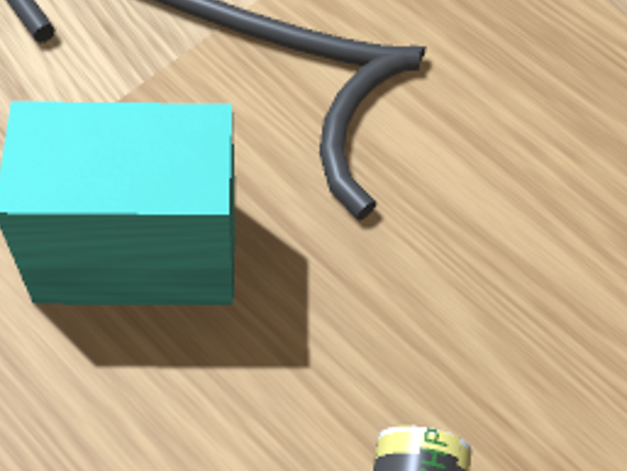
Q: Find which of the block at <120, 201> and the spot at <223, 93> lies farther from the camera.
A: spot at <223, 93>
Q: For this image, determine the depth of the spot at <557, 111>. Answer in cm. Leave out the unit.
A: 29.6
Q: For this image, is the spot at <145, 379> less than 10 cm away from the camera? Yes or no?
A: no
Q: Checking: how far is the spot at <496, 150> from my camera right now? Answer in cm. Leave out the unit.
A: 28.8
